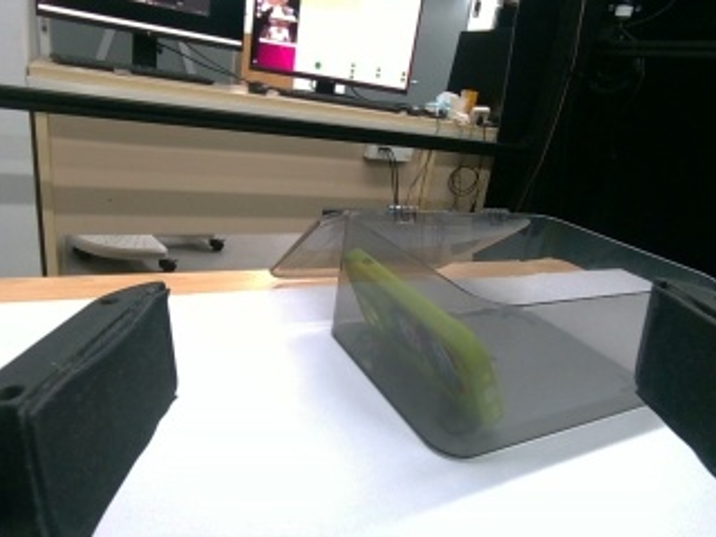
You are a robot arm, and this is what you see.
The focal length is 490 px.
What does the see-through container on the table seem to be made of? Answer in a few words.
Tinted clear plastic
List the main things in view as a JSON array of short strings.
["gripper fingers", "transparent grey container", "yellow-green object", "white table surface", "monitors", "desk", "cables", "wheeled chair base"]
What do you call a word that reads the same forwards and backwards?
A palindrome
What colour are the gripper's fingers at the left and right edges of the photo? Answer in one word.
Black
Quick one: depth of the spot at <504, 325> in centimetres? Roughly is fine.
Roughly 24 cm.
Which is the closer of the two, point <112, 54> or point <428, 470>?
Looks like point <428, 470>.
